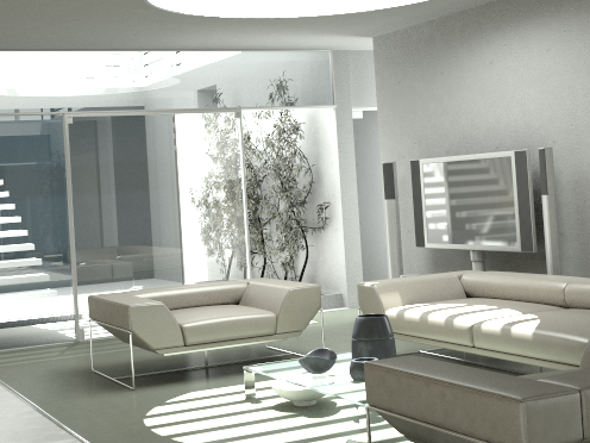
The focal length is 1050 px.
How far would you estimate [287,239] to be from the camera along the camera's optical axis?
11475 millimetres

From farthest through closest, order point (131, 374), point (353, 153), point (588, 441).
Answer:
1. point (353, 153)
2. point (131, 374)
3. point (588, 441)

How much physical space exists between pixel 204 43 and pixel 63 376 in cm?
357

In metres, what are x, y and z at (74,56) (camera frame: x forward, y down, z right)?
(9.74, -1.54, -2.06)

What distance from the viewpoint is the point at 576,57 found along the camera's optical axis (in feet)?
25.3

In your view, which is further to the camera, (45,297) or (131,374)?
(45,297)

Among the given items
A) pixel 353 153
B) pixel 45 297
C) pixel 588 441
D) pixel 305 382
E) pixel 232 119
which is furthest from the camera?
pixel 353 153

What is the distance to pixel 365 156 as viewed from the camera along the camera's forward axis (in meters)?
11.4

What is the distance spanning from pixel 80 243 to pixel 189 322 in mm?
2726

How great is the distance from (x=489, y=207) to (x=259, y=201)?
4.00 meters

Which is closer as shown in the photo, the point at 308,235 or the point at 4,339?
the point at 4,339

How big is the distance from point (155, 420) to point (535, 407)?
318cm

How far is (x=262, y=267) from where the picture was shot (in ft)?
42.3

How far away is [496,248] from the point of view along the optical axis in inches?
330

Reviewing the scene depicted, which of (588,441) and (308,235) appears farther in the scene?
(308,235)

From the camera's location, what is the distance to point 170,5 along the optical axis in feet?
26.0

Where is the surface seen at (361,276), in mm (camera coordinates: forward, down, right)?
(11136, 574, 690)

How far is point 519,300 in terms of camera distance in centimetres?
730

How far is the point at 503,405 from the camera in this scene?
3542mm

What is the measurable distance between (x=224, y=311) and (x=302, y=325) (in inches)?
22.8

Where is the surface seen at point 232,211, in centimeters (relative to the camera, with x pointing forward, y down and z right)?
(1043, -10, -62)

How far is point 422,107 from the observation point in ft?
31.3

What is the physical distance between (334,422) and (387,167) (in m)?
4.16
